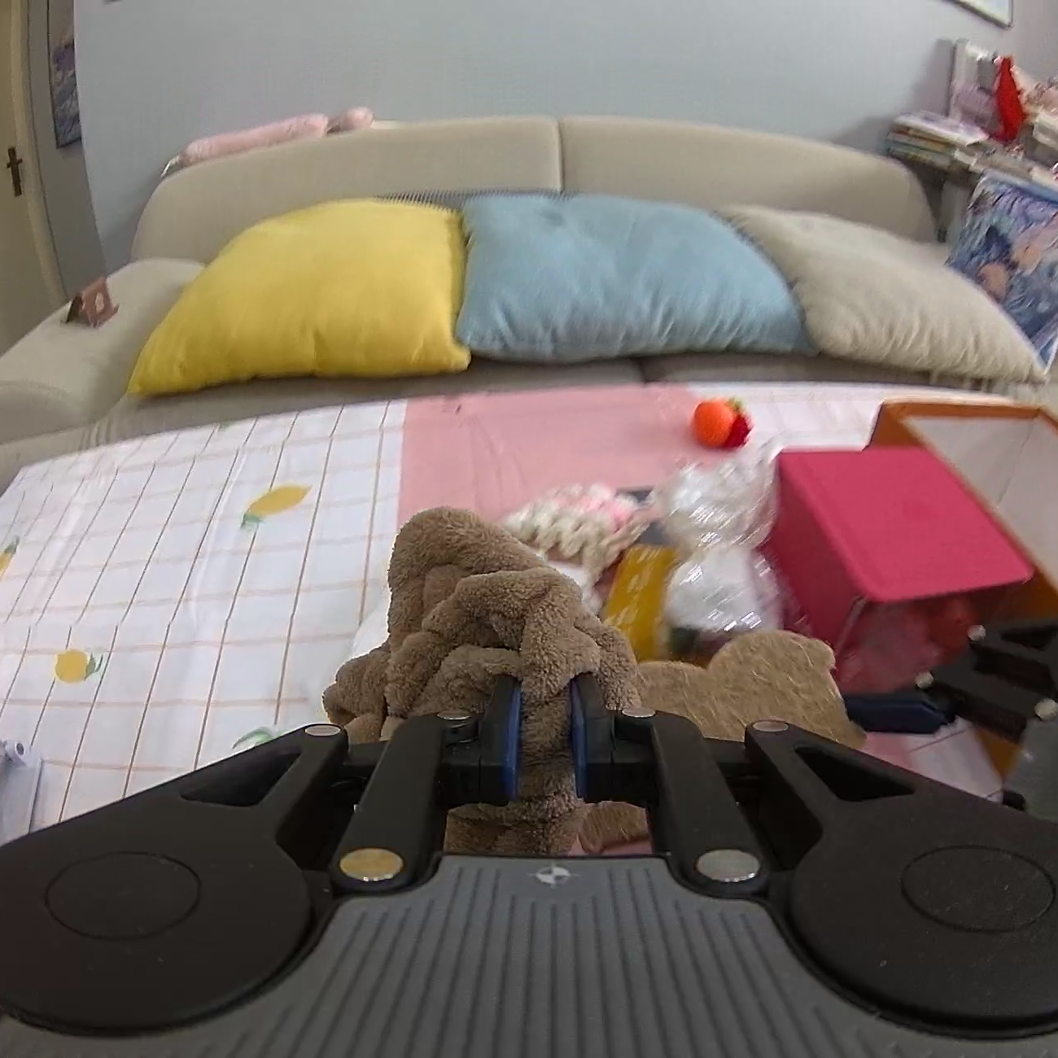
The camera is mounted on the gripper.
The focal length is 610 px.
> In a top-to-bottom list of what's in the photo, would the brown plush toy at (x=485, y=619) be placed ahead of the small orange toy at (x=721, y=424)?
no
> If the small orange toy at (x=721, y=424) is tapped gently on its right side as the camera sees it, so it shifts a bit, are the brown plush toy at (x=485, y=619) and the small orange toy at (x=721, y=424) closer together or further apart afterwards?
closer together
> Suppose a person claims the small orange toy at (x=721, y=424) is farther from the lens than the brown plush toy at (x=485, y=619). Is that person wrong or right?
right
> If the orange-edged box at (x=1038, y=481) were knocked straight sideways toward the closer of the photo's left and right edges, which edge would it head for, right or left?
right
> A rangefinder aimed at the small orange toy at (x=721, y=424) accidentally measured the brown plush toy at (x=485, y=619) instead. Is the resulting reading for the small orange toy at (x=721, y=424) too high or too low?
too low
